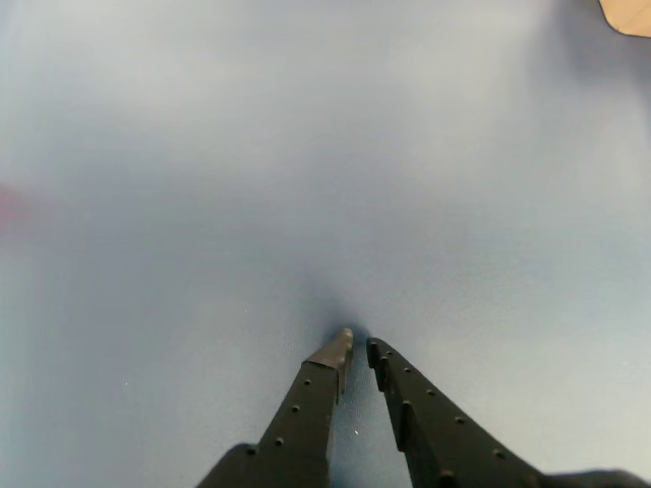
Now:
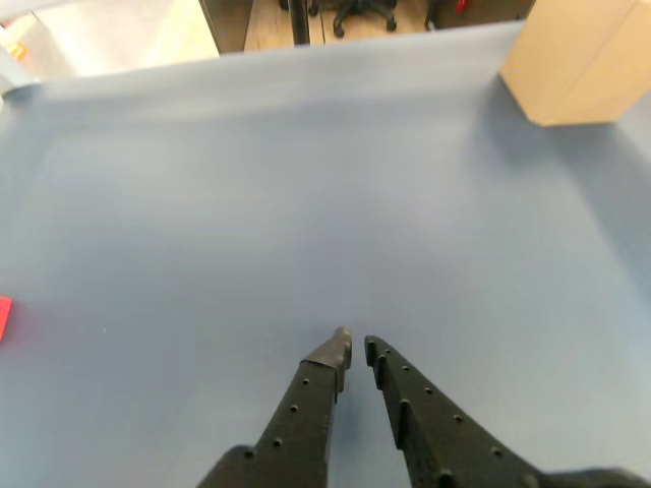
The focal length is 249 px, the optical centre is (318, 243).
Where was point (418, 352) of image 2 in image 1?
[424, 237]
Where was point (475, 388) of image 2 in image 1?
[478, 279]
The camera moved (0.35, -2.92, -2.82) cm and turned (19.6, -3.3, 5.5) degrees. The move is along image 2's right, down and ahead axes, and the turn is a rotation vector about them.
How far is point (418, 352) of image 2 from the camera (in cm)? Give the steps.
Match in image 1: (424, 237)
Lens distortion: small
Corrected for the turn = (424, 237) rotated by (-19.6, 3.3, -5.5) degrees = (450, 314)
Parallax in y = 314 − 352 = -38 px
Pixels from centre = 314 − 243 = 71 px
Depth = (focal length × move down − pixels from centre × move ahead) / parallax = (249 × (-2.92) − 71 × (-2.82)) / (-38) = (-727.08 − (-200.22)) / (-38) = -526.86 / (-38) = 13.9 cm
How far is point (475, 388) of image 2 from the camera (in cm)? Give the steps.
Match in image 1: (478, 279)
Lens distortion: small
Corrected for the turn = (478, 279) rotated by (-19.6, 3.3, -5.5) degrees = (526, 358)
Parallax in x = 526 − 475 = 51 px
Pixels from centre = 526 − 318 = 208 px
Depth = (focal length × move right − pixels from centre × move ahead) / parallax = (249 × 0.35 − 208 × (-2.82)) / 51 = (87.15 − (-586.56)) / 51 = 673.71 / 51 = 13.2 cm
